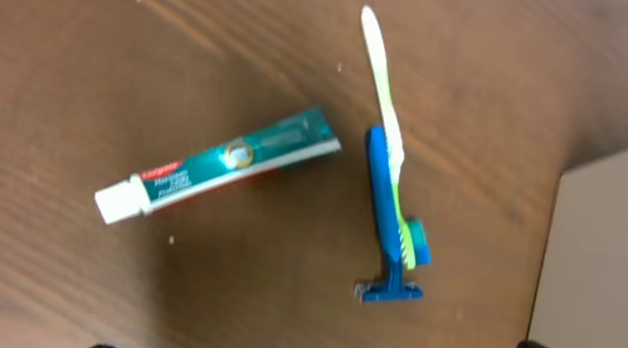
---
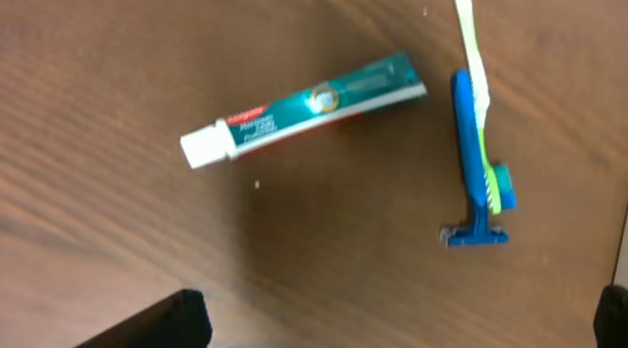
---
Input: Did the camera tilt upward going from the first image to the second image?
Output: No.
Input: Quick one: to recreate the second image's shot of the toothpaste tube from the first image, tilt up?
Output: No.
